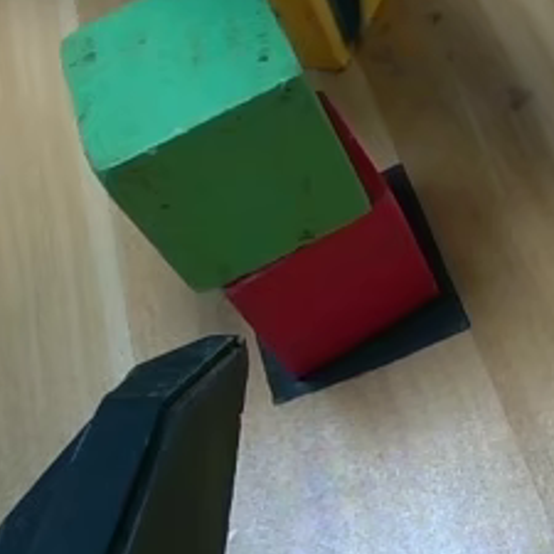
how wide the green block at (212, 146) is?
Options: 4.1 centimetres | 17.9 centimetres | 10.9 centimetres | 6.7 centimetres
-> 4.1 centimetres
Please tell me the depth of the green block at (212, 146) as seen from the camera.
Options: 85.2 centimetres | 17.5 centimetres | 50.3 centimetres | 29.7 centimetres
-> 17.5 centimetres
What's the length of the vector from the red block at (353, 281) to the green block at (212, 146)?
Options: 1.4 centimetres | 3.3 centimetres | 5.2 centimetres | 2.2 centimetres
-> 5.2 centimetres
